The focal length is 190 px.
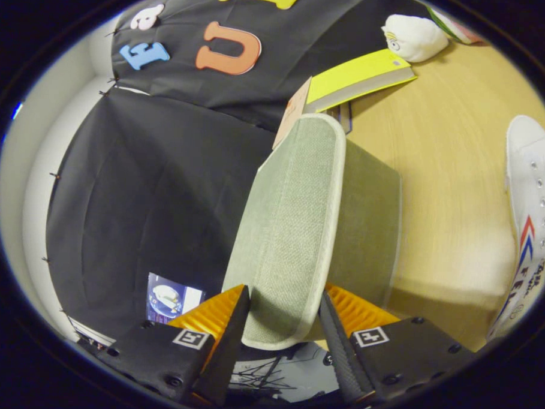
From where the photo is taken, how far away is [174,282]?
804 millimetres

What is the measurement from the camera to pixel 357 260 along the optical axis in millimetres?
174

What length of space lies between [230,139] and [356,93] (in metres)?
0.755

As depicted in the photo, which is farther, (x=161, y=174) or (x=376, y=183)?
(x=161, y=174)

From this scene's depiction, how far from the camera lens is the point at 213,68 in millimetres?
649

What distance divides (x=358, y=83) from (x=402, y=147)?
18.2cm

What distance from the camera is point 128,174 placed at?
824 millimetres

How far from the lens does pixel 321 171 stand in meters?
0.144

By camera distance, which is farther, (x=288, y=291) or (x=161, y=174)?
(x=161, y=174)

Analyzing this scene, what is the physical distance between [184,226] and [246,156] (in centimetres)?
52.0

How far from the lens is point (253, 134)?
0.974 meters

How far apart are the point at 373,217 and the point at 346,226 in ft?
0.165

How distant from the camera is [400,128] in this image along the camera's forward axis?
271 millimetres

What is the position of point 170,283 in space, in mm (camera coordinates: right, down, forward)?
(-521, 451, 797)

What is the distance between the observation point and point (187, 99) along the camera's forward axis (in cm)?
89.0

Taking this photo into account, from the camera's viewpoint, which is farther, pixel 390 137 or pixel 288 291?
pixel 390 137

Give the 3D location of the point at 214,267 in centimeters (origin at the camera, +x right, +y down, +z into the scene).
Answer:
(-31.0, 38.0, 94.9)

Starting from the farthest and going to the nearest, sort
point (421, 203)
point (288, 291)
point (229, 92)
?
point (229, 92) > point (421, 203) > point (288, 291)

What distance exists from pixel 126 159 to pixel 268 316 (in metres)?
1.136

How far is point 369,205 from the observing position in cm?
19.4

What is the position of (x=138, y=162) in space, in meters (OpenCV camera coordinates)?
(-0.731, -0.260, 0.838)

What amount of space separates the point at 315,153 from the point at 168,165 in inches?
37.37

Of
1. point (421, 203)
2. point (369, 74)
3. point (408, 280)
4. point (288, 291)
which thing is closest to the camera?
point (288, 291)
